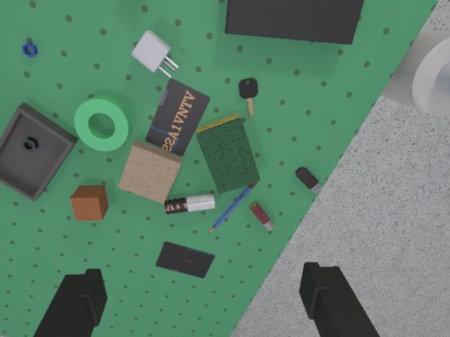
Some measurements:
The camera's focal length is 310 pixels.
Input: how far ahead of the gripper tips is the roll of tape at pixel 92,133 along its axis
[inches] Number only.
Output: 10.9
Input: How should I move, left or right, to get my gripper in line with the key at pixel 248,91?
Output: right
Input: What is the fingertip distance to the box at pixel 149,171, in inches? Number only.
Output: 11.3
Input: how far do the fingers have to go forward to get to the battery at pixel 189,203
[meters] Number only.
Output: 0.273
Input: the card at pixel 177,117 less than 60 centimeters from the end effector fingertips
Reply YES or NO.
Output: YES
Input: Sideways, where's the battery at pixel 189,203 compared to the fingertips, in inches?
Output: 0.6 to the left
